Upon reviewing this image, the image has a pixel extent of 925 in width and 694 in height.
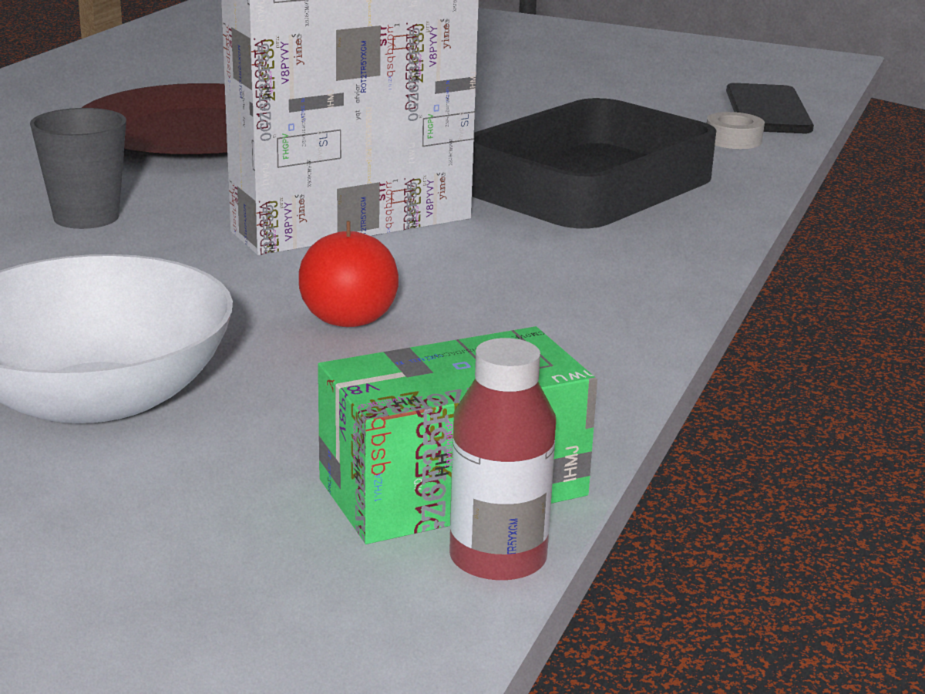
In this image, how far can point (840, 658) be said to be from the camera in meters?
1.729

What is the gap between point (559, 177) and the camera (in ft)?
3.724

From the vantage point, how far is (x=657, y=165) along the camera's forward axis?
46.55 inches

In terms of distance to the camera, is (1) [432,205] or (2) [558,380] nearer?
(2) [558,380]

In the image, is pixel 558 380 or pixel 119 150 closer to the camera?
pixel 558 380

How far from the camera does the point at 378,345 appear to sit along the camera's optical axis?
37.28 inches

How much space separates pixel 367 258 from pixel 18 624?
13.91 inches

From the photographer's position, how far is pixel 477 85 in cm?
150.3

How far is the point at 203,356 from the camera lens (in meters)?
0.829

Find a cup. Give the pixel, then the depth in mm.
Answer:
[81,164], 1085 mm

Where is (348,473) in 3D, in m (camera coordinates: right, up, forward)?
(-0.058, -0.064, 0.745)

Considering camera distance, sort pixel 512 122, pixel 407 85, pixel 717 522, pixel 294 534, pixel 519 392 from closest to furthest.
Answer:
pixel 519 392 < pixel 294 534 < pixel 407 85 < pixel 512 122 < pixel 717 522

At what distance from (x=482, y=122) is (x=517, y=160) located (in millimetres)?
243

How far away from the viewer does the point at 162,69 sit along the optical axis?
1.525 metres

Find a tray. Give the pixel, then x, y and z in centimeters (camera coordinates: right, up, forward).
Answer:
(590, 150), at (11.4, 17.4, 131.3)

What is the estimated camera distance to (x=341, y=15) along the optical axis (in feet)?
3.390

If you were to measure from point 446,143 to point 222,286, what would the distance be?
29.2cm

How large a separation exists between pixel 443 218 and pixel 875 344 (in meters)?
1.552

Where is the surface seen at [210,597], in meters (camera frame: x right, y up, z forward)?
(-0.119, -0.117, 0.694)
